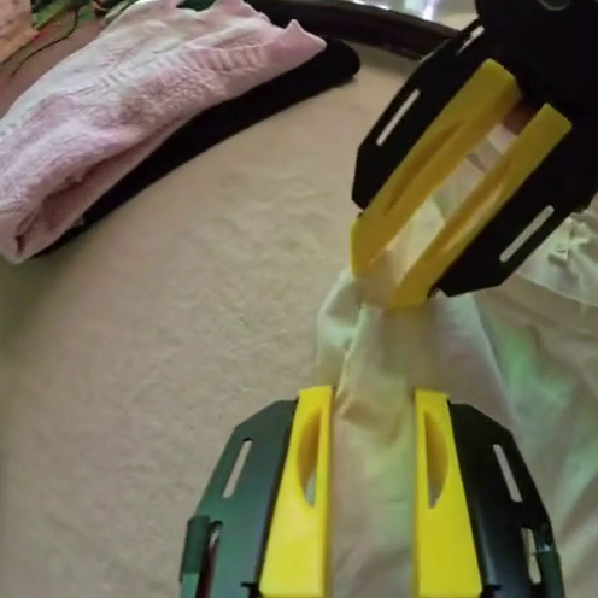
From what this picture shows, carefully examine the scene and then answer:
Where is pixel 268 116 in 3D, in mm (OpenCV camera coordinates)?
(-29, -143, 255)

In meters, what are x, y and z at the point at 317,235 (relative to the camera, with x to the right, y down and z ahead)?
(0.010, -0.038, 0.206)

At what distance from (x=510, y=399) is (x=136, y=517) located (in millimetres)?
213

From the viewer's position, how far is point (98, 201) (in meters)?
0.220

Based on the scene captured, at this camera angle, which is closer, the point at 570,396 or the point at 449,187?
the point at 570,396

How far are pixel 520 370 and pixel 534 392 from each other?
1.5cm

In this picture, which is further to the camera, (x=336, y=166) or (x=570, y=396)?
(x=336, y=166)

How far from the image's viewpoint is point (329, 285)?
191mm

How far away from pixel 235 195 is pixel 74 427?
6.67 inches

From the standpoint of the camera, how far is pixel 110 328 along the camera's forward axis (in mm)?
191

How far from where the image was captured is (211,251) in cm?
20.6

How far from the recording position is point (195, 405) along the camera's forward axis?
0.169m

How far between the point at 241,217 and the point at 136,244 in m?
0.069

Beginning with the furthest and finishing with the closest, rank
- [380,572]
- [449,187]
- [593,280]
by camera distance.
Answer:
[449,187] → [593,280] → [380,572]

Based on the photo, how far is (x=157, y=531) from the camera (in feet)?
0.469

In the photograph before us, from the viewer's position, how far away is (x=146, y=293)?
0.651 feet

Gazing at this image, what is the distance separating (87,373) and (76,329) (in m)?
0.030

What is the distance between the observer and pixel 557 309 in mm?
161

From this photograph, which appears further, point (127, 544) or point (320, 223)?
point (320, 223)

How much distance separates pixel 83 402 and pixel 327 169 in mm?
207

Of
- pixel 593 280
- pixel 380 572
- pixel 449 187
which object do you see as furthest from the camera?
pixel 449 187

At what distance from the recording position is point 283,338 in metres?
0.181

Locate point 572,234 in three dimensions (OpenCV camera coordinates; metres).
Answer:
(0.175, -0.055, 0.179)
